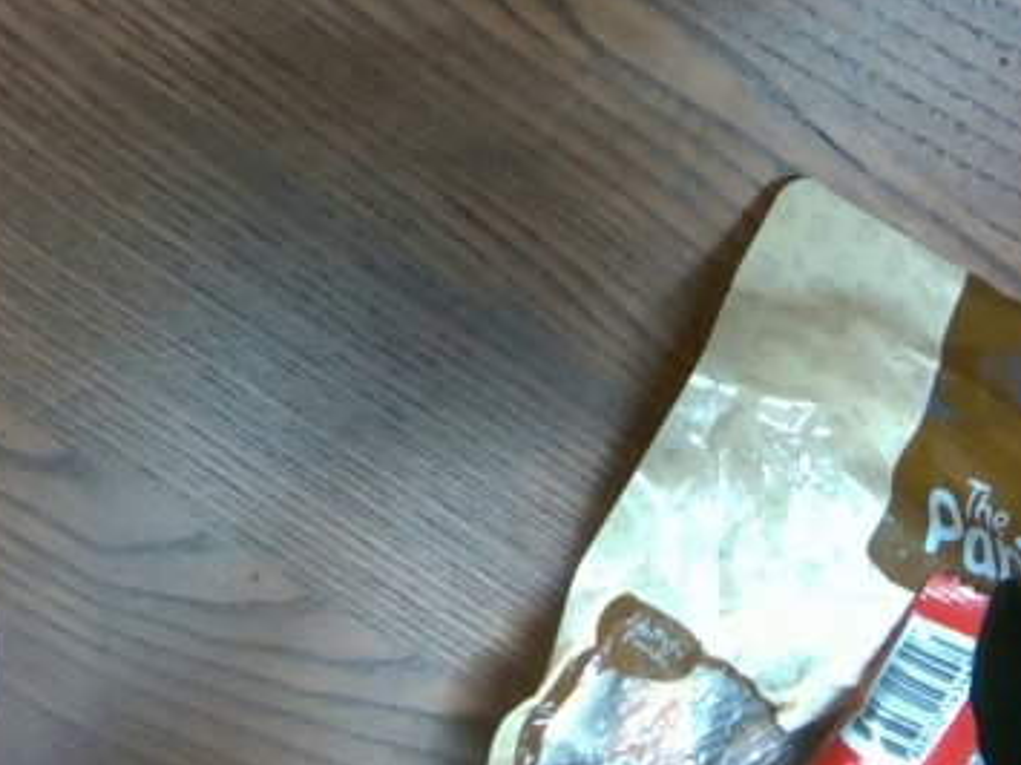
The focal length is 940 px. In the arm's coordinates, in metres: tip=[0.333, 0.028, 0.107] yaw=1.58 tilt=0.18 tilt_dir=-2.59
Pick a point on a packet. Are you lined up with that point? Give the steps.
Packet: pixel (910, 432)
Spot straight below the gripper: (517, 302)
Error right in the image ~ 0.080 m
Error up in the image ~ -0.019 m
Image right, in the arm's axes = (cos(yaw), sin(yaw)) = (cos(1.58), sin(1.58)) = (-0.009, 1.000)
Image up, in the arm's axes = (-sin(yaw), cos(yaw)) = (-1.000, -0.009)
Move = error right * image right + error up * image up = 0.080 * (-0.009, 1.000) + (-0.019) * (-1.000, -0.009) = (0.018, 0.080) m
Goal = tip + move = (0.333, 0.028) + (0.018, 0.080) = (0.351, 0.108) m
Length of the move = sqrt(0.018**2 + 0.080**2) = 0.082 m
Lined up (within 0.02 m)? 0.082 >= 0.02, so no
